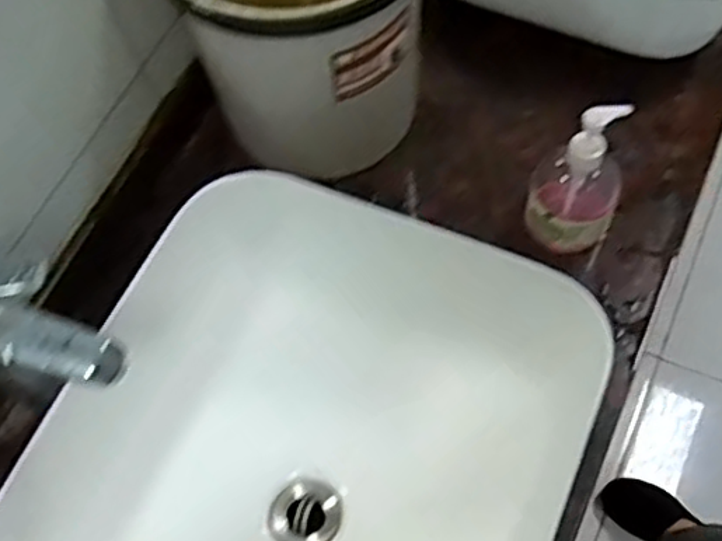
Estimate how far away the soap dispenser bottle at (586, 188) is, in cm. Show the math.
Edge pixels: (593, 106), (560, 254)
True size ~ 14.7 cm
Apparent size = sqrt((593 - 560)**2 + (254 - 106)**2) = 152 px
Focal length ~ 810 px
Distance = focal length * true size / apparent size = 810 * 14.7 / 152 = 78.3 cm
